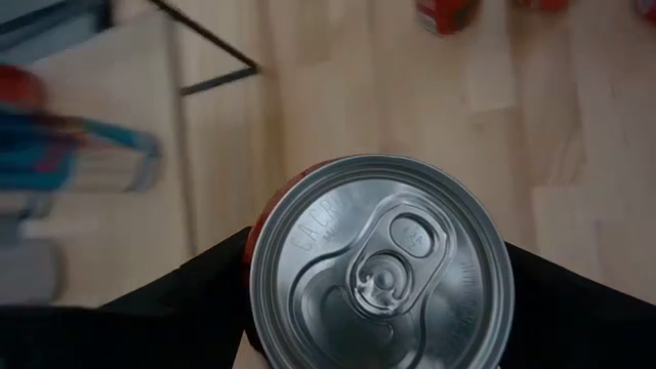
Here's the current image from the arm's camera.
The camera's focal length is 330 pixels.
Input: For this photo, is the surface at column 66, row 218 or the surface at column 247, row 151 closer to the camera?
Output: The surface at column 66, row 218
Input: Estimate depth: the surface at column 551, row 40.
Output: About 306 mm
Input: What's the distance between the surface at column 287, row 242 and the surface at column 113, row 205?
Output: About 273 mm
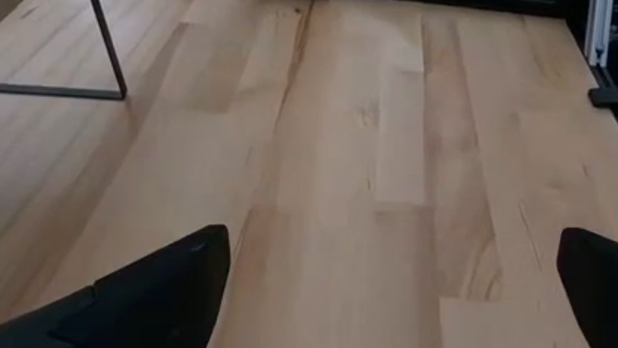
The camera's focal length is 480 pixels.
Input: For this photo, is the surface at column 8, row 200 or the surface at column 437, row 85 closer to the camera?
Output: The surface at column 8, row 200
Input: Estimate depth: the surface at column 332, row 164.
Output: About 406 mm
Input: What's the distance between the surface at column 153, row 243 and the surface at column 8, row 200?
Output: About 119 mm
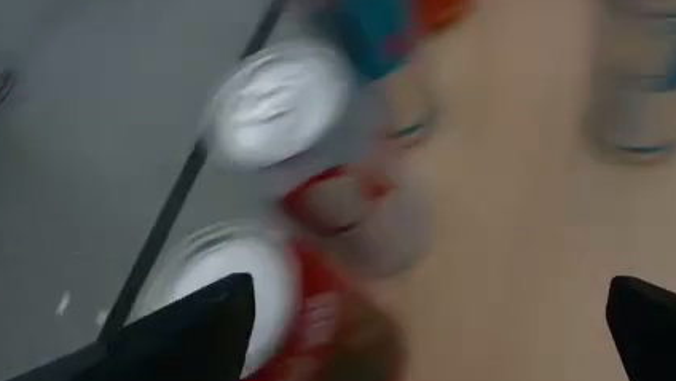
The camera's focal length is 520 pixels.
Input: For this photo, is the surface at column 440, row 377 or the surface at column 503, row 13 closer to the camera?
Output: The surface at column 440, row 377
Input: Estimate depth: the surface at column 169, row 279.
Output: About 176 mm
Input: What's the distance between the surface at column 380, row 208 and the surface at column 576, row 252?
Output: About 104 mm
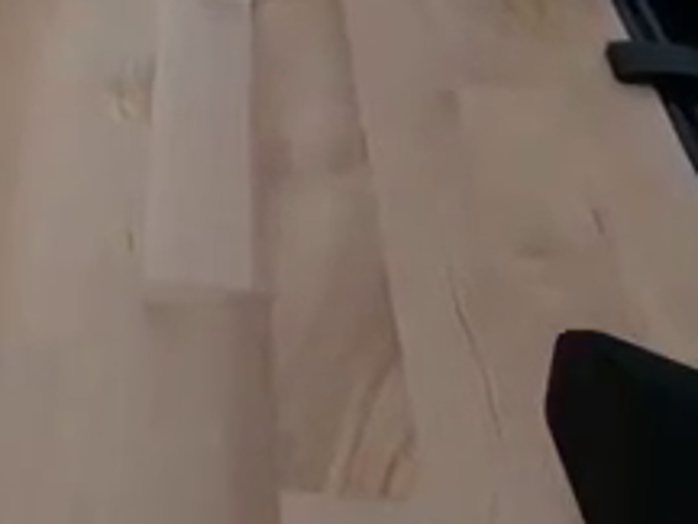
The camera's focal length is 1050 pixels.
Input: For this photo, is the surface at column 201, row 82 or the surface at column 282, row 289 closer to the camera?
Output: The surface at column 282, row 289
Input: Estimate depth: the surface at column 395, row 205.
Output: About 438 mm
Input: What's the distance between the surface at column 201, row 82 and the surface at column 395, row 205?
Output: About 103 mm
